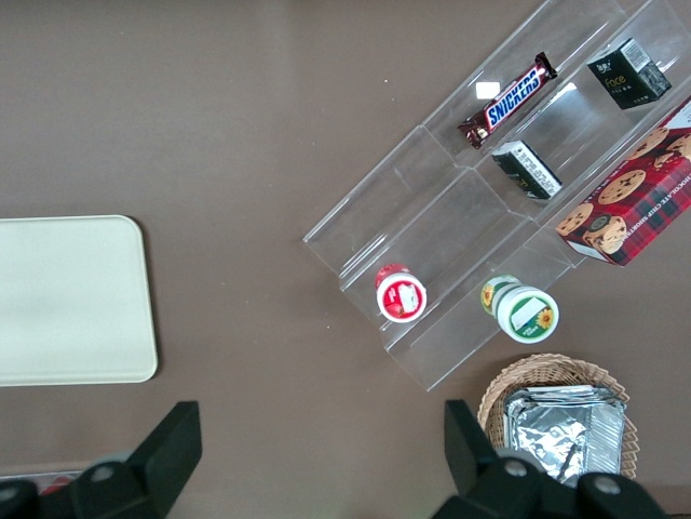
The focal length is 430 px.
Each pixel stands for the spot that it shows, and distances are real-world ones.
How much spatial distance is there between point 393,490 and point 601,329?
15.83 inches

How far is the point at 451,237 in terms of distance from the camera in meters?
0.614

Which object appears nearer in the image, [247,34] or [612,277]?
[247,34]

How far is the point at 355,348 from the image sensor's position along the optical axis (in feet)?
2.113

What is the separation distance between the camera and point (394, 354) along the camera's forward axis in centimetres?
63.7

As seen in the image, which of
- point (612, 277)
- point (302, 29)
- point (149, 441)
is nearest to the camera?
point (149, 441)

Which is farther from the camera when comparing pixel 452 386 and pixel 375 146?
pixel 452 386

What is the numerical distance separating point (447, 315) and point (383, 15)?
411mm

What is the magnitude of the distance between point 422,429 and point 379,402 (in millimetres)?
80

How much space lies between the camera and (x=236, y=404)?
2.182ft

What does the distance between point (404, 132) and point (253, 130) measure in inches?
8.22

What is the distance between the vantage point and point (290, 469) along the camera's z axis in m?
0.680

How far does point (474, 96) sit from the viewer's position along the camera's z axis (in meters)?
0.574

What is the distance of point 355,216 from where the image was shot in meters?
0.611

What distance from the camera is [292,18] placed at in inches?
22.45

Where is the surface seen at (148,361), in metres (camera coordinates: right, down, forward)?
(-0.310, 0.160, 0.655)

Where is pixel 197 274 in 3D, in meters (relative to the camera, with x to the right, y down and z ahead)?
(-0.228, 0.026, 0.632)

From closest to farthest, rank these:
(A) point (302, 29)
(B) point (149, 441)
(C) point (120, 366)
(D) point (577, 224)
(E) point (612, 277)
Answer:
(B) point (149, 441), (D) point (577, 224), (A) point (302, 29), (E) point (612, 277), (C) point (120, 366)

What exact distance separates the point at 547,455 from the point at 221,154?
0.619 metres

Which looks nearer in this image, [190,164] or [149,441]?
[149,441]

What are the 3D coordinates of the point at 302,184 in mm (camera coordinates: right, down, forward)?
(-70, -102, 606)

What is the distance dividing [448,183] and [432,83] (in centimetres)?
13.4

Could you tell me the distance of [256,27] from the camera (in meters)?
0.572
